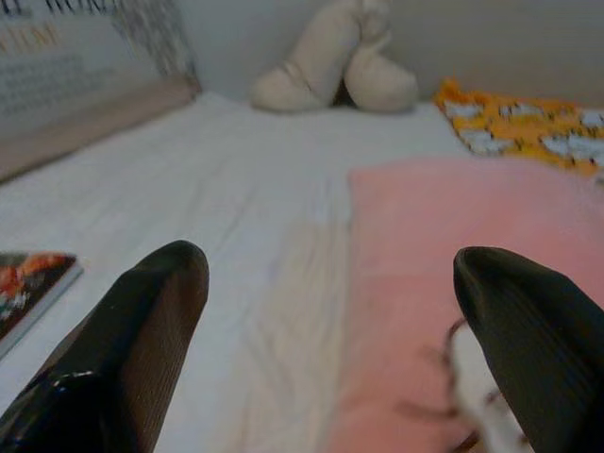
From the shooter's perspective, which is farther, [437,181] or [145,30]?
[145,30]

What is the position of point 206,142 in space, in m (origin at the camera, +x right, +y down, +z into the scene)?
(-0.200, -0.174, 0.823)

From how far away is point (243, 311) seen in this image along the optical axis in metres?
0.36

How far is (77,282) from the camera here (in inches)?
15.72

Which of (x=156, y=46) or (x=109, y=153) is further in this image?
(x=156, y=46)

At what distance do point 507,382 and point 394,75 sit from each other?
1.03 metres

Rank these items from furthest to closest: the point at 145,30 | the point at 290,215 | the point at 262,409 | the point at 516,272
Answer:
the point at 145,30 → the point at 290,215 → the point at 262,409 → the point at 516,272

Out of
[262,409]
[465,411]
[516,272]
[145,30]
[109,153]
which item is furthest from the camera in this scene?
[145,30]

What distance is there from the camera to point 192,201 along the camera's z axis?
1.890ft

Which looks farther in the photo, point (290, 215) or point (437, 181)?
point (290, 215)

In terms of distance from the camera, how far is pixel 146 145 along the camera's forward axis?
812 mm

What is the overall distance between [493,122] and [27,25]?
100.6 centimetres

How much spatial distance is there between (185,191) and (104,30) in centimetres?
59.0

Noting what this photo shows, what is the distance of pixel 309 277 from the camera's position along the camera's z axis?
405 mm

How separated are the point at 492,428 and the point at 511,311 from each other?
0.10 metres

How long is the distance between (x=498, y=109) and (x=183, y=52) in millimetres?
960

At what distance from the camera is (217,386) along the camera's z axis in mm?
287

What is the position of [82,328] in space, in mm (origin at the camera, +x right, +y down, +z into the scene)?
(-35, 17, 63)

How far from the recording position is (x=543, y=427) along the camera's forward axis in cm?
7.1

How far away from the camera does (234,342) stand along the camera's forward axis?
326 millimetres

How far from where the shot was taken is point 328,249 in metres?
0.45

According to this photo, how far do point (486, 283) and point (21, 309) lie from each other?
15.62 inches

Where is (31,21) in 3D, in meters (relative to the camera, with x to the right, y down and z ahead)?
(-0.517, -0.394, 0.746)
